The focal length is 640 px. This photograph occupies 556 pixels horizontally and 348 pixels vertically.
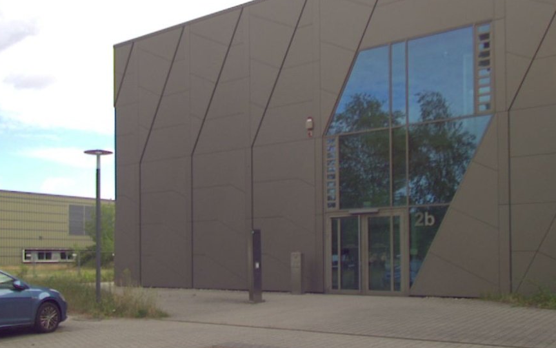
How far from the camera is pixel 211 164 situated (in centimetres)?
2351

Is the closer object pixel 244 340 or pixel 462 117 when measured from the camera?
pixel 244 340

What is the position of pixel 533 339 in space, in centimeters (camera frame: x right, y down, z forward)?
(405, 260, 1078)

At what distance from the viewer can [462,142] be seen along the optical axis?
45606 mm

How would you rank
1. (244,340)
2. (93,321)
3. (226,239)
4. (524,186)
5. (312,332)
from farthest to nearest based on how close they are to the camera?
(226,239)
(524,186)
(93,321)
(312,332)
(244,340)

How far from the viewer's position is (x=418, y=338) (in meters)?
11.2

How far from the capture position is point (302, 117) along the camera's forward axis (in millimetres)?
21628

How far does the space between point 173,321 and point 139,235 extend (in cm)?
1144

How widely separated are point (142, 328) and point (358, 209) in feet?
30.6

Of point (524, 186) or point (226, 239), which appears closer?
point (524, 186)

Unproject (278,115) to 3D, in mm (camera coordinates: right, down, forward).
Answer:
(-22, -1890, 22147)

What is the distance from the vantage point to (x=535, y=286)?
17.4 metres

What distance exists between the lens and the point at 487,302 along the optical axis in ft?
55.0

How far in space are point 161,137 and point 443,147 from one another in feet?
79.0

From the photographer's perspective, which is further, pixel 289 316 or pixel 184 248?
pixel 184 248

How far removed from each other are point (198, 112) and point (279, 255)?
20.6ft

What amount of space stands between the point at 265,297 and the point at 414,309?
211 inches

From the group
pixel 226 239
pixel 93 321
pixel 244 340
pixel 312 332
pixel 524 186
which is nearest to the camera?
pixel 244 340

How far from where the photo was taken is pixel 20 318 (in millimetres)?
11740

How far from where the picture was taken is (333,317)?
1426 cm

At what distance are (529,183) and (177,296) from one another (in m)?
10.8

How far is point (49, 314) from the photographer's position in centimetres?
1243

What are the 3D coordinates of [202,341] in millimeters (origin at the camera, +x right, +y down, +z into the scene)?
(-1307, 2837, 10962)
